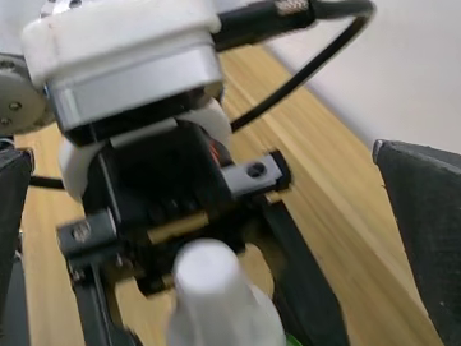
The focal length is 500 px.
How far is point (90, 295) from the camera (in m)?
0.148
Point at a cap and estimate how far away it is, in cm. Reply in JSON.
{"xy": [220, 313], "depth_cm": 10.1}
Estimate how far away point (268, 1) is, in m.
0.137
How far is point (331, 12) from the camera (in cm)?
14.6
